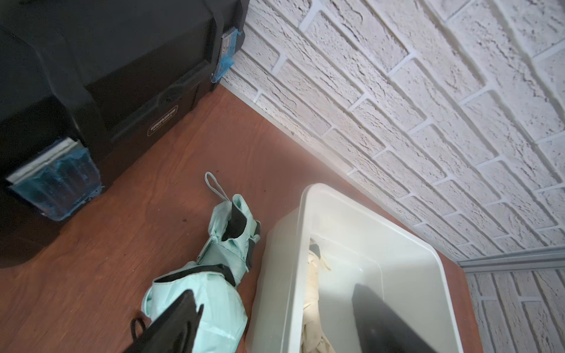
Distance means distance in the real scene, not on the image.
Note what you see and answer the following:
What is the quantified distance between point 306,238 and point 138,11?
0.841ft

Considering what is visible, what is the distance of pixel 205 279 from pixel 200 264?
0.192ft

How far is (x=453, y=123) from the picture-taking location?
403mm

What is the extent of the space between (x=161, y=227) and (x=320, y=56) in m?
0.388

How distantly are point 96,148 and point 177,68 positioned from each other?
11.9cm

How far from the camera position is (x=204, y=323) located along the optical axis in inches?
7.57

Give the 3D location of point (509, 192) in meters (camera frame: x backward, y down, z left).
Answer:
(-0.483, 0.023, -0.567)

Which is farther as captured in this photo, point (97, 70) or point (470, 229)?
point (470, 229)

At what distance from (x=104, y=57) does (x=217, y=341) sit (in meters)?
0.252

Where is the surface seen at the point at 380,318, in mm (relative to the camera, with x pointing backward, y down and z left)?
(-75, 48, -39)

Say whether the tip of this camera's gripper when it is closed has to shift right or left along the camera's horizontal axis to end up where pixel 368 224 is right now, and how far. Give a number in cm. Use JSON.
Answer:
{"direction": "right", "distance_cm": 13.2}

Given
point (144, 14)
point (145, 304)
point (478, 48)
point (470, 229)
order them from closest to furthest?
point (144, 14)
point (145, 304)
point (478, 48)
point (470, 229)

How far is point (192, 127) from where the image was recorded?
1.166 feet

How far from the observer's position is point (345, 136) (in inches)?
19.22

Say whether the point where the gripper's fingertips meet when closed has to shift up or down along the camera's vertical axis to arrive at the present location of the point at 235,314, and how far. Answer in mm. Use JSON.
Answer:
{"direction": "down", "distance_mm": 85}

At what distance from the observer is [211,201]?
0.323 meters

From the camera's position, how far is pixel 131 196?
10.62 inches

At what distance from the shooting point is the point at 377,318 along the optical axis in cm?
7.6

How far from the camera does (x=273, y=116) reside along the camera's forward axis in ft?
1.638

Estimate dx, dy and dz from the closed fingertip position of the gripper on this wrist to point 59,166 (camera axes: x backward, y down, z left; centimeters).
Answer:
(-4.7, -6.1, 15.8)

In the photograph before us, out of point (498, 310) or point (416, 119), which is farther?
point (498, 310)

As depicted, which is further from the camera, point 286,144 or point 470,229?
point 470,229

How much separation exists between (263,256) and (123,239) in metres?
0.193

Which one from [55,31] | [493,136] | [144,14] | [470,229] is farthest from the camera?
[470,229]

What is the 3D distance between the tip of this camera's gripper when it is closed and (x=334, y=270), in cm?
30.0

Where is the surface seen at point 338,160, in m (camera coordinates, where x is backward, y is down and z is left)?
(-0.546, -0.055, -0.166)

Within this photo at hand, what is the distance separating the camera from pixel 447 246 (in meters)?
0.702
